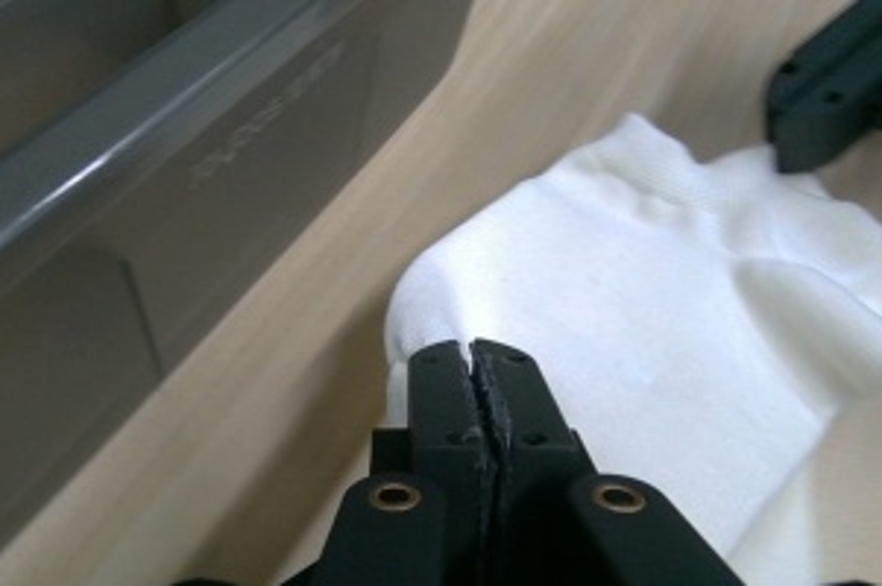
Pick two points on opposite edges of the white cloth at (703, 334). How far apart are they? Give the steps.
True size ≈ 9.9 cm
Edge pixels: (451, 235), (861, 396)
Size in the image = √((861 − 451)² + (396 − 235)²) = 440 px
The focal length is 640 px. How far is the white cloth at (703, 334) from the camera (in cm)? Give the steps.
Depth = focal length × true size ÷ size in the image = 640 × 9.9 ÷ 440 = 14.4 cm
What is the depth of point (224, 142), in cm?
10.4
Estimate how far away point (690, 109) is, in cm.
22.4
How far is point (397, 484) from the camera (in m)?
0.07
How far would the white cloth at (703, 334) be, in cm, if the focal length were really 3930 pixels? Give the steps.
Depth = focal length × true size ÷ size in the image = 3930 × 9.9 ÷ 440 = 88.4 cm
